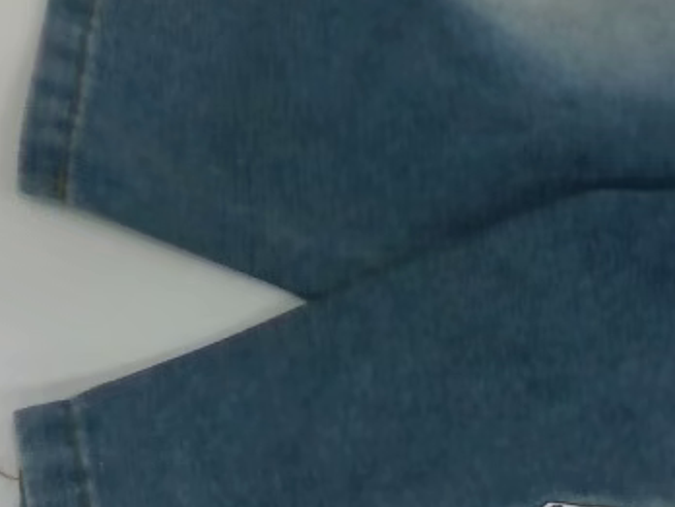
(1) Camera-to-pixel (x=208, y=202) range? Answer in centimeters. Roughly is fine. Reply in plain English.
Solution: The estimated depth of pixel (x=208, y=202) from the camera is 38 centimetres.
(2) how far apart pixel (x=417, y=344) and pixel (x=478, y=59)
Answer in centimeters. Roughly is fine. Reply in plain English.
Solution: The distance from pixel (x=417, y=344) to pixel (x=478, y=59) is 11 centimetres.
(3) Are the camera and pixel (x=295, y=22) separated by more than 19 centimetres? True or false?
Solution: True
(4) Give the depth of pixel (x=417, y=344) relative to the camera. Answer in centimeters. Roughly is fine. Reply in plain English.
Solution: From the viewpoint of this photo, pixel (x=417, y=344) is 37 centimetres away.
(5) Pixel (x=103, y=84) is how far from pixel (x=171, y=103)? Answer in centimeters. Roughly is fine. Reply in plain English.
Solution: The direct distance between pixel (x=171, y=103) and pixel (x=103, y=84) works out to 2 centimetres.
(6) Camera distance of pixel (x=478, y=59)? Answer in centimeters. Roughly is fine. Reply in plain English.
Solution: Along the camera's viewing axis, pixel (x=478, y=59) is 41 centimetres out.
